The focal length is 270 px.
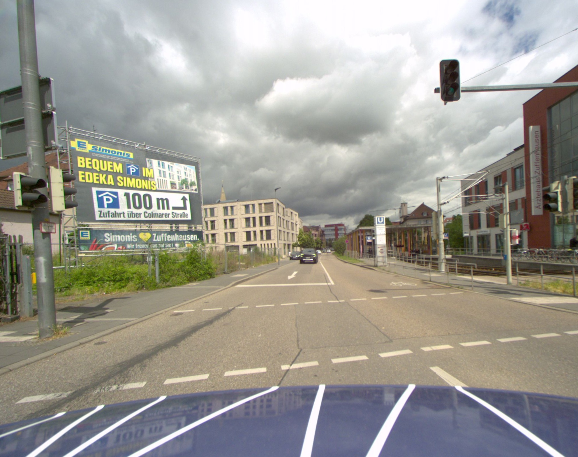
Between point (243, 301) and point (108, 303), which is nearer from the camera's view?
point (243, 301)

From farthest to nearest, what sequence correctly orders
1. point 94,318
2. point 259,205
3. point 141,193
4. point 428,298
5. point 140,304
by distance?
point 259,205 → point 141,193 → point 140,304 → point 428,298 → point 94,318

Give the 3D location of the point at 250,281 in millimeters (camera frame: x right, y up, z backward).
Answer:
(-1976, -2948, -14684)

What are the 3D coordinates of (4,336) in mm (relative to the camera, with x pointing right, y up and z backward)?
(-5931, -2310, -6270)

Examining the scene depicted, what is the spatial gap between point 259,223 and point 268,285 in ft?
180

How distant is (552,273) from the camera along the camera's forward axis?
1430 cm

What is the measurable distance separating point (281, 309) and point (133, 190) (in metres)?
11.8

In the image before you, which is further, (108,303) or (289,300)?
(108,303)

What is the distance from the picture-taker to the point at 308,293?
33.0ft

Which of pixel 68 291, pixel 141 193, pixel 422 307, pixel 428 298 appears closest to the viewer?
pixel 422 307

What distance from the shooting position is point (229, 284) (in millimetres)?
12947

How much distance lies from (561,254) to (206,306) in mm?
23120

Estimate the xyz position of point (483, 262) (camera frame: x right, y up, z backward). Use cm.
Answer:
(2006, -345, -2464)

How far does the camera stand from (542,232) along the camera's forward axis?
23733mm

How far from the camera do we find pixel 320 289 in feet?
36.2

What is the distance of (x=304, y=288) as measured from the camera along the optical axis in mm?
11295

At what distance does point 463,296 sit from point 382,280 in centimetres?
510

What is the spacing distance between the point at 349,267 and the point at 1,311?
20.2 meters

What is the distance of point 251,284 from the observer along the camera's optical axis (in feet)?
44.9

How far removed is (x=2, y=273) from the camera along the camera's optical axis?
6861mm

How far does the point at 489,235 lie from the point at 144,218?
40.9m

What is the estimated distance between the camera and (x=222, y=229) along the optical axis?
7084cm
